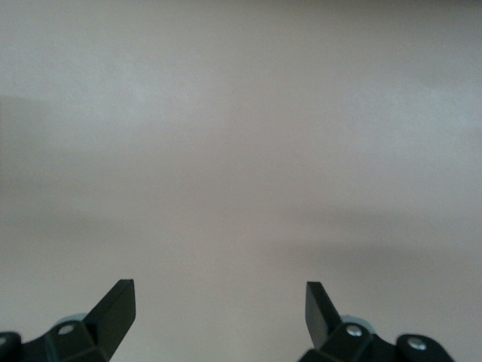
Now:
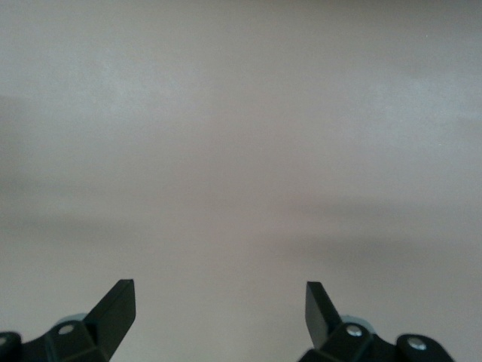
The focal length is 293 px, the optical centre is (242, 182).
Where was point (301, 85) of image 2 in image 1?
[317, 92]
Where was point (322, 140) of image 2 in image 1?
[337, 147]
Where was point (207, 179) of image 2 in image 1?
[221, 183]
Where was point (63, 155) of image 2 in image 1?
[81, 157]
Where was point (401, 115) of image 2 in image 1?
[417, 124]
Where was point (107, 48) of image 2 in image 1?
[127, 53]
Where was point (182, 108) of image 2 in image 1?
[199, 113]
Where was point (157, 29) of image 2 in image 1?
[176, 35]
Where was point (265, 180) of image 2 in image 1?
[279, 186]
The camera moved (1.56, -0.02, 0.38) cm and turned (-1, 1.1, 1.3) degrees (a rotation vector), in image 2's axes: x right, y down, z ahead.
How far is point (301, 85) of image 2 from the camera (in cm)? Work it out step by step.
In image 1: (317, 92)
Lens distortion: small
Without the rotation = (317, 92) rotated by (1, -1.1, -1.3) degrees = (309, 85)
Parallax in x = 309 - 301 = 8 px, too small to triangulate
Depth by eye ≈ 51.4 cm
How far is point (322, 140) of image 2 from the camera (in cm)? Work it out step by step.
In image 1: (337, 147)
Lens distortion: small
Without the rotation = (337, 147) rotated by (1, -1.1, -1.3) degrees = (330, 140)
Parallax in x = 330 - 322 = 8 px, too small to triangulate
Depth by eye ≈ 53.1 cm
